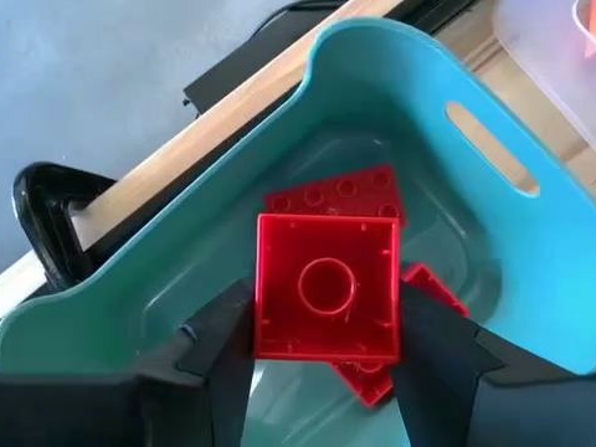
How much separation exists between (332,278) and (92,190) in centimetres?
19.2

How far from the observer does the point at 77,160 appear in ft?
3.536

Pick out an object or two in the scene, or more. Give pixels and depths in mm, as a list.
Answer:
- red block (328, 288): 91 mm

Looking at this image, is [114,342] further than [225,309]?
Yes

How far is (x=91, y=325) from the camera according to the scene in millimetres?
188

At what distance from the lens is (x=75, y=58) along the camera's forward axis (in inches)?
43.58

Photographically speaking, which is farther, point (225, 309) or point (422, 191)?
point (422, 191)

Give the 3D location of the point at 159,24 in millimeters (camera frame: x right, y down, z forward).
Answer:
(-386, -555, 1106)

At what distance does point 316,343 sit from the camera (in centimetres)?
8.9

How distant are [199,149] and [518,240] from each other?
0.538 feet

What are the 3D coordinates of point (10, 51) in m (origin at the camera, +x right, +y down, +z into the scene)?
(-0.826, -0.495, 1.121)

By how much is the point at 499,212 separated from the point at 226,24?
110.0cm

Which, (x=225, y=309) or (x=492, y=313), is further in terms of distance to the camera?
(x=492, y=313)

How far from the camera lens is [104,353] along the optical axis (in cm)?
19.6

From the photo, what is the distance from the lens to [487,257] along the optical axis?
0.672ft

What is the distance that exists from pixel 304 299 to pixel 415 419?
0.032 metres

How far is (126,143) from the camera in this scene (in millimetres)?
1073

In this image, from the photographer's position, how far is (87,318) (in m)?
0.183
